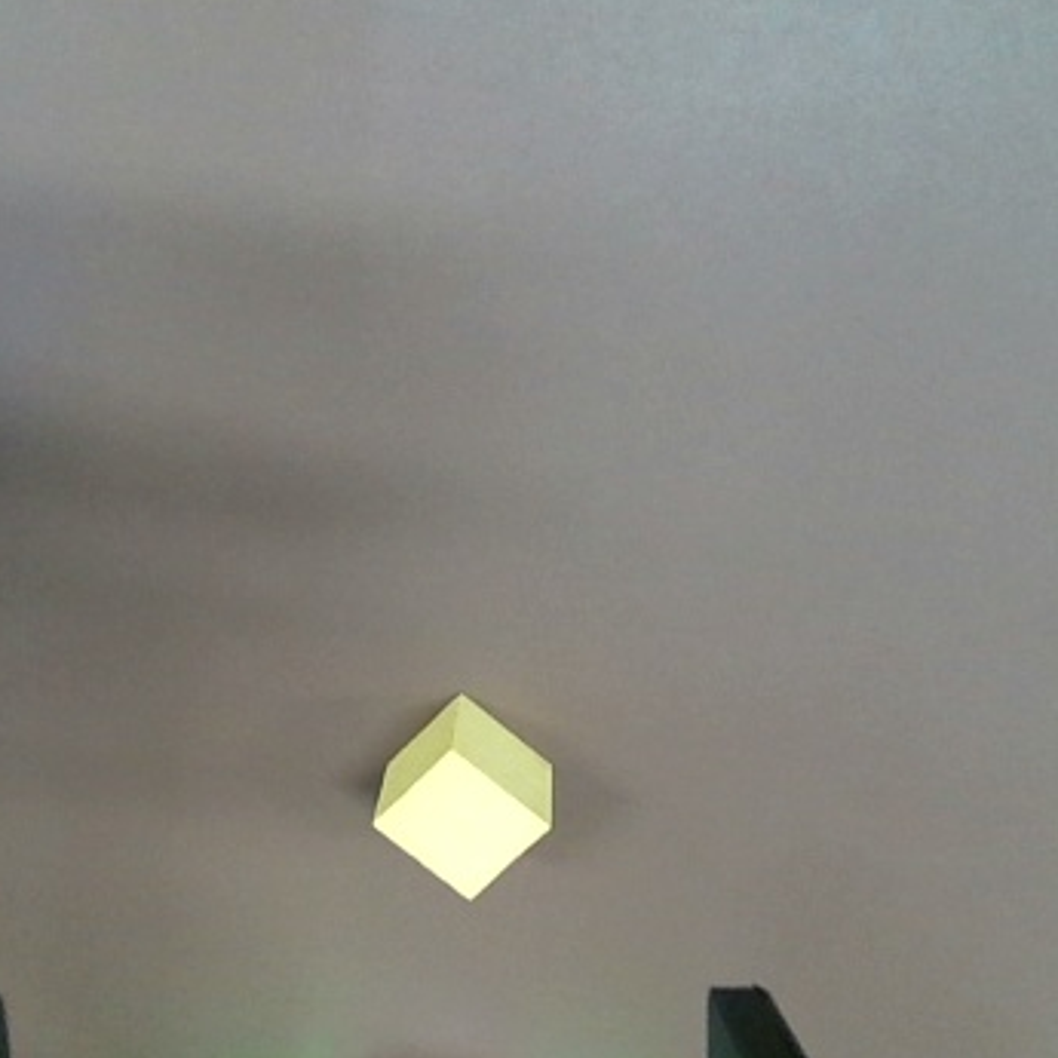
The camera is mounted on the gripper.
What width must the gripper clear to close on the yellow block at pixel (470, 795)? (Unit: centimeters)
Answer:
Roughly 7.9 cm.
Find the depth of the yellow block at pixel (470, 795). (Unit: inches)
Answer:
I'd say 22.3 in.
